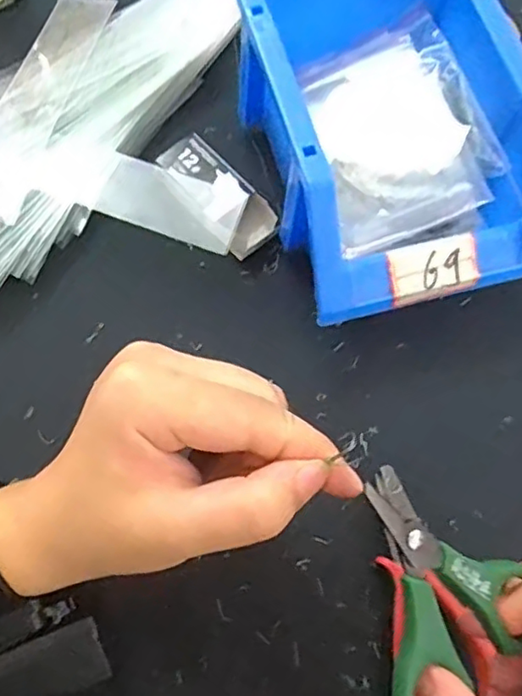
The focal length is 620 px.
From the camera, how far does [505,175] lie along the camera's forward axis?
0.330 metres

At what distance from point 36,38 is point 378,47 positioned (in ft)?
0.699

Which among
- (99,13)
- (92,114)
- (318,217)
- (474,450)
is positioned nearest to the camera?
(318,217)

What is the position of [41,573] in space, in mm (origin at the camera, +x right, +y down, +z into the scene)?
(-85, 87, 226)

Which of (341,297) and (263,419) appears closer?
(263,419)

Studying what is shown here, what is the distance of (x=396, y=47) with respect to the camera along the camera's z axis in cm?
36.0

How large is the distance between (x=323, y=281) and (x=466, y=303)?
96 mm

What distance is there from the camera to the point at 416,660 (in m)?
0.197

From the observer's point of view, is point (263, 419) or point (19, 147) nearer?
point (263, 419)

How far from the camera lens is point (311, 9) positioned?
1.157 feet

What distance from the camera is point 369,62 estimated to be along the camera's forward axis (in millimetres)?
363

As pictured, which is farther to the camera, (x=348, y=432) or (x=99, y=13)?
(x=99, y=13)

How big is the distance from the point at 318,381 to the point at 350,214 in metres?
0.092

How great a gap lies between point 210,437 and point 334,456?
1.67 inches

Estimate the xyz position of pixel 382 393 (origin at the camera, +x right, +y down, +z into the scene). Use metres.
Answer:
(0.064, 0.025, 0.332)

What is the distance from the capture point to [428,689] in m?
0.198

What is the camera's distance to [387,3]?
363mm

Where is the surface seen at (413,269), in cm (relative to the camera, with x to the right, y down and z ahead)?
(7.4, -3.8, 31.5)

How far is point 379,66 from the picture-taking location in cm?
36.3

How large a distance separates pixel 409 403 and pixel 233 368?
13.9 centimetres

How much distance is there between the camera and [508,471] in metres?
0.319

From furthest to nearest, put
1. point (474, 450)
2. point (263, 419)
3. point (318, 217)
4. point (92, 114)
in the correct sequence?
point (92, 114) → point (474, 450) → point (318, 217) → point (263, 419)

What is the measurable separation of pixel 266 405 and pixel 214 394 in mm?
18
